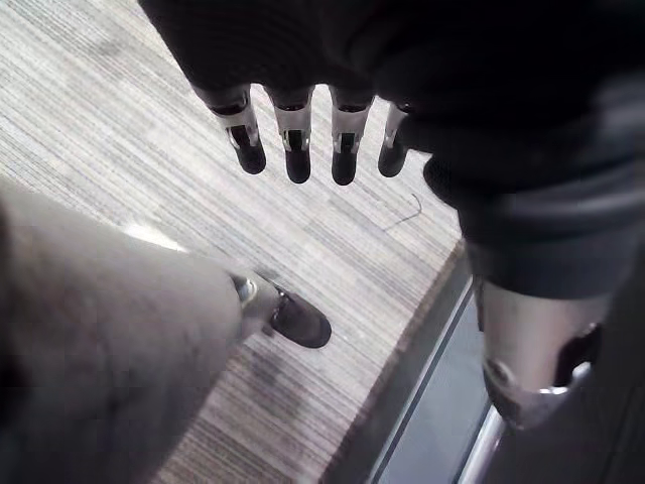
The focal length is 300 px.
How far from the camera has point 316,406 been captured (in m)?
0.49

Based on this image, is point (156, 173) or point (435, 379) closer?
point (435, 379)

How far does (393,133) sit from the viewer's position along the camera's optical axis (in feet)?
0.47

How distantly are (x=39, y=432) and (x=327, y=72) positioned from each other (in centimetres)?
11.1

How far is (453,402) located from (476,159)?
0.43 m

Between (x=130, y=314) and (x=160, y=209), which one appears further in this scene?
(x=160, y=209)

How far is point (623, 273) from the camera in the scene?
0.06m

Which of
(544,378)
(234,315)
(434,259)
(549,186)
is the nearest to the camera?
(549,186)

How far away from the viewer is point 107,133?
1.624 feet

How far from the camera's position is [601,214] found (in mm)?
53

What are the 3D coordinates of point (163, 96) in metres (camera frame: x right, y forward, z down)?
(-0.290, 0.526, -0.267)

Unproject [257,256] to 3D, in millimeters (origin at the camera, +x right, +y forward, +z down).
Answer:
(-125, 510, 8)

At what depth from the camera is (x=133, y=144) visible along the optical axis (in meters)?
0.50

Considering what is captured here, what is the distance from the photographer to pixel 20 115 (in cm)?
47.1

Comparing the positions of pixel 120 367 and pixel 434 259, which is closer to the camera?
pixel 120 367

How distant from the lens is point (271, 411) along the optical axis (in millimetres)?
472

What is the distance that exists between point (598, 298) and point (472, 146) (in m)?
0.04

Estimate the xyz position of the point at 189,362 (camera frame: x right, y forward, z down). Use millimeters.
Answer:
(-56, 120, 43)

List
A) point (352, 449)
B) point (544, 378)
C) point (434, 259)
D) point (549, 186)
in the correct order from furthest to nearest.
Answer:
1. point (434, 259)
2. point (352, 449)
3. point (544, 378)
4. point (549, 186)

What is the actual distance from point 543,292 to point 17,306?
4.24 inches

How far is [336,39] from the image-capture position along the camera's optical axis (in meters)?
0.06

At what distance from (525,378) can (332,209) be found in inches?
19.35

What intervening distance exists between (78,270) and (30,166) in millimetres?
569
